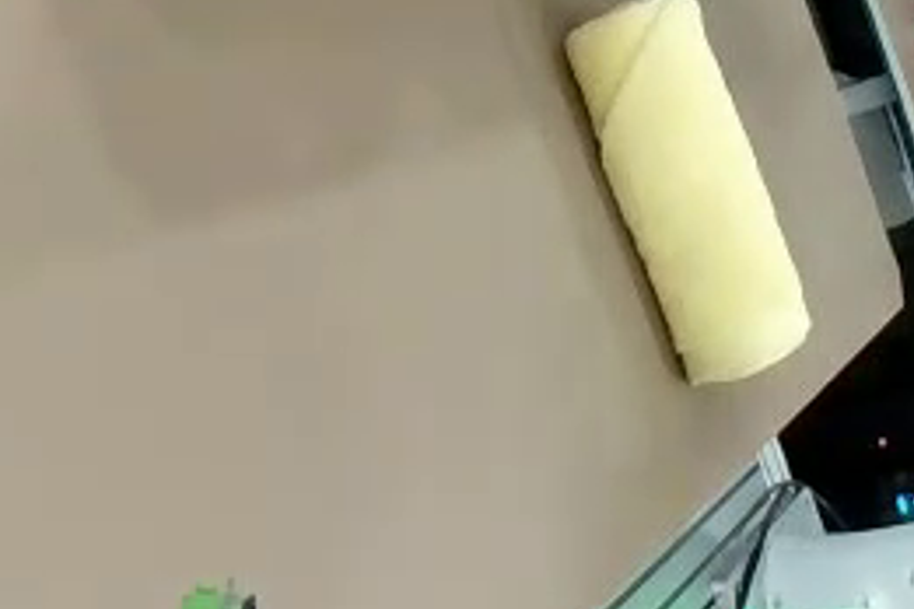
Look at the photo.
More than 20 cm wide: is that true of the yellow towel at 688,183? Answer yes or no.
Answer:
No
